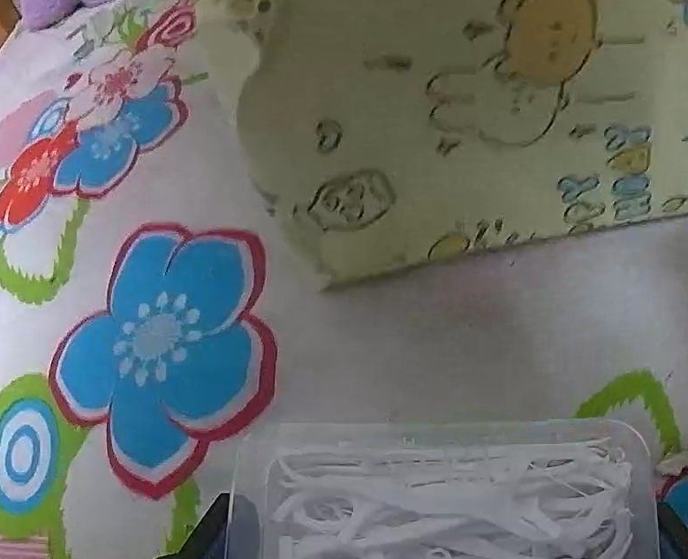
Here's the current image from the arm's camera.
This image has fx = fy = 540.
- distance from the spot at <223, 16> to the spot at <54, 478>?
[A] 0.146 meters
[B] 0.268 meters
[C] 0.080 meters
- [A]
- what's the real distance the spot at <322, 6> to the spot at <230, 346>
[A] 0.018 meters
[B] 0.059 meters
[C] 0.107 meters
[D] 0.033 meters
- [C]
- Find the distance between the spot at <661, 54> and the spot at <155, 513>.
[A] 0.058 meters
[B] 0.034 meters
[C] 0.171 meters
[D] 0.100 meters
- [C]
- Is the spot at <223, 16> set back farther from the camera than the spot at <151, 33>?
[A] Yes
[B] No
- [B]
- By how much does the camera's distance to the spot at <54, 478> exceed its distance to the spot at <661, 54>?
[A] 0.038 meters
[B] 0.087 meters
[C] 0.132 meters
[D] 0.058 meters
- [D]
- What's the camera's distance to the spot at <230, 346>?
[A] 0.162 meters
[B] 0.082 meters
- [A]
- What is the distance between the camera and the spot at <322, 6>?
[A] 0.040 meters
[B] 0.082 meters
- [B]
